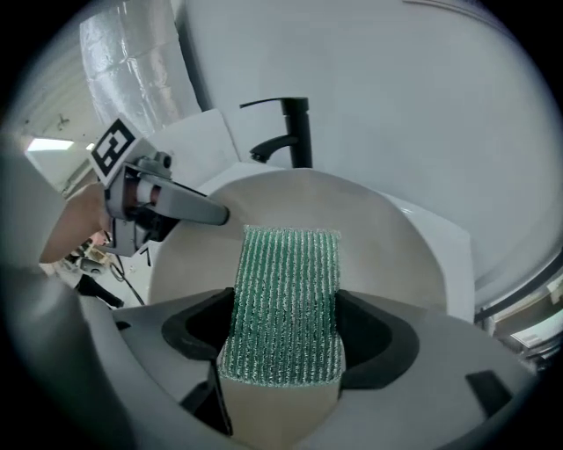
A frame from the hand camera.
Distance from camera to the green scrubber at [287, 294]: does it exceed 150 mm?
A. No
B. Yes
A
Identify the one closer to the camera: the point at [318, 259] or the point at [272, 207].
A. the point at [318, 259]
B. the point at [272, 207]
A
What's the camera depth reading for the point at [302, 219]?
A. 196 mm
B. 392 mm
A
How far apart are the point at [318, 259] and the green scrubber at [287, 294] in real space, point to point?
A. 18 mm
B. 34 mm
B
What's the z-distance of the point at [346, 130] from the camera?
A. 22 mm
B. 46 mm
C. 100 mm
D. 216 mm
D
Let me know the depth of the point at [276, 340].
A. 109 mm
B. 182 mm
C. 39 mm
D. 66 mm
D
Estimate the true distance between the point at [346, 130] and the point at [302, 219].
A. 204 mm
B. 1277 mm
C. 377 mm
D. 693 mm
A
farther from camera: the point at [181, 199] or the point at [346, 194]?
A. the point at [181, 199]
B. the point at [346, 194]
B
